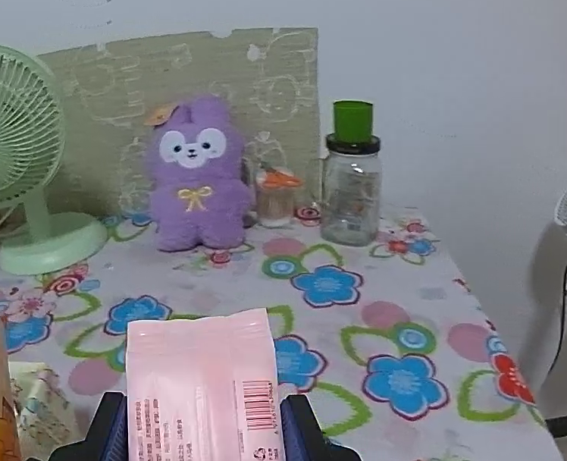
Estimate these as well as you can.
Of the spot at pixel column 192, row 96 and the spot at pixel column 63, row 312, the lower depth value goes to the spot at pixel column 63, row 312.
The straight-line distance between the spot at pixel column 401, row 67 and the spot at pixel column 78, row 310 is 22.5 inches.
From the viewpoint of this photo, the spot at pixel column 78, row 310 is 19.5 inches away.
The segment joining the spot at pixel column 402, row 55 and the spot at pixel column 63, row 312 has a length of 23.5 inches.
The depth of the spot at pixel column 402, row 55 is 26.3 inches.
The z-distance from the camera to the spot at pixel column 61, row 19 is 23.6 inches.
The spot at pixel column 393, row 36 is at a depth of 25.8 inches.
